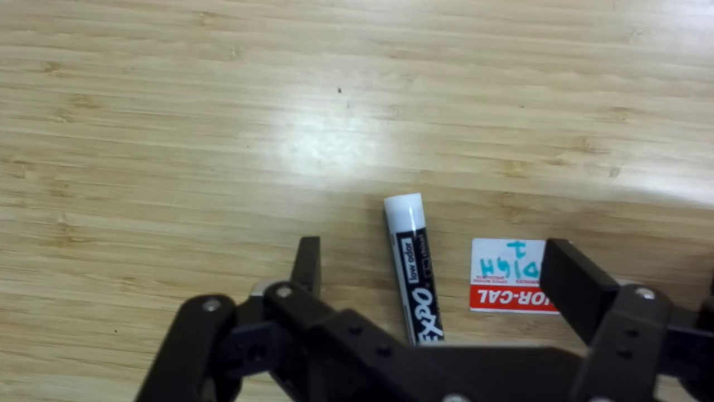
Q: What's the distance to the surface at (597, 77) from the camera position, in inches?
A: I'd estimate 7.9 inches.
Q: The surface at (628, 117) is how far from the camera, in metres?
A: The depth is 0.202 metres.
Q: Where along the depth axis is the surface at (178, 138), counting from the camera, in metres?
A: 0.210 metres, roughly.
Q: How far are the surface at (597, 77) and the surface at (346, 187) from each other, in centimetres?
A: Roughly 13.5 centimetres in a straight line.
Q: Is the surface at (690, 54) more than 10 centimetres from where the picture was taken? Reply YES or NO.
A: YES.
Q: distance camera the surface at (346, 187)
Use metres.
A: I'd say 0.209 metres.
